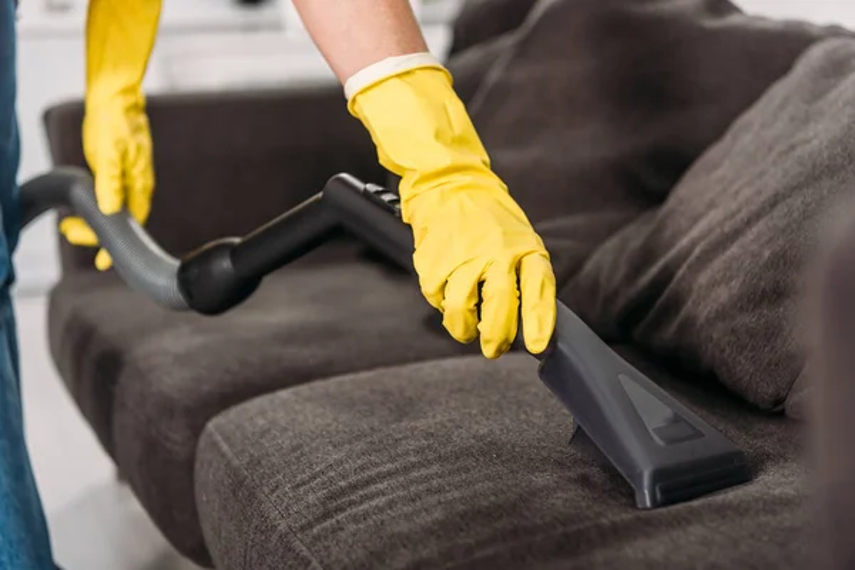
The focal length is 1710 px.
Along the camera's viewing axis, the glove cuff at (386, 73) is 1.43 m out.
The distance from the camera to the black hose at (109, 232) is 1.80 m.
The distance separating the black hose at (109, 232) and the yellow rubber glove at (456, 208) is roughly 0.54 m.
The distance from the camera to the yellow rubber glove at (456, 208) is 1.40 m.
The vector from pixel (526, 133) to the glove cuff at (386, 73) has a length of 0.59 m.
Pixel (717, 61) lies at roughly 1.85 m from the camera.
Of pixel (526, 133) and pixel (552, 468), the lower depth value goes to pixel (552, 468).
